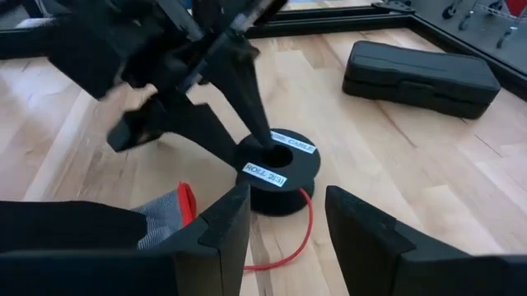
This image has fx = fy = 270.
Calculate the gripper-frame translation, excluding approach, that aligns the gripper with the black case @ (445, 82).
right 18.2 cm / up 2.3 cm
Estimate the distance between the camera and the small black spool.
around 21.1 cm
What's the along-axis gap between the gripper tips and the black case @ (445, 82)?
around 19.4 cm
